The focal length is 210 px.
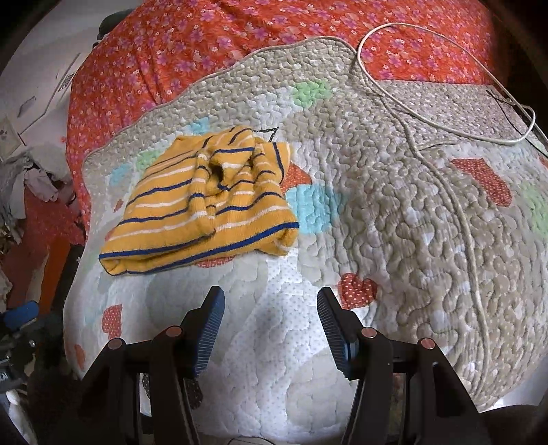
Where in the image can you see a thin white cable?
(446, 126)

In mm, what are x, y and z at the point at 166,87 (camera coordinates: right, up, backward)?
(-247, 349, -362)

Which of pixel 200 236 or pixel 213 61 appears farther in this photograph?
pixel 213 61

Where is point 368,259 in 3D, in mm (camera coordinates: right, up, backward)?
(95, -24, -190)

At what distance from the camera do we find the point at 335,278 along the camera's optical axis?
20.7 centimetres

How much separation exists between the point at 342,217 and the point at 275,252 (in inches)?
3.81

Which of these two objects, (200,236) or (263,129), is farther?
(263,129)

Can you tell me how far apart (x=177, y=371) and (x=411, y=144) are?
286mm

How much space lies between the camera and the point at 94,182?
0.48 metres

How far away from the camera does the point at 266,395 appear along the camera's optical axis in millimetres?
131

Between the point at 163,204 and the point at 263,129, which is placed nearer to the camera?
the point at 163,204

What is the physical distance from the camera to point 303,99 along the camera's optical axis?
1.138 ft

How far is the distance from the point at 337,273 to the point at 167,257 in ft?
0.57

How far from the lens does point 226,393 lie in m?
0.13

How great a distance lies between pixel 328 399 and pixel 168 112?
571 millimetres

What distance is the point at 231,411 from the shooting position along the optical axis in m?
0.12

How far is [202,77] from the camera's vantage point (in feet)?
1.13

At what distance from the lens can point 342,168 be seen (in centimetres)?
26.1

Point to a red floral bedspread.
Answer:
[205, 45]
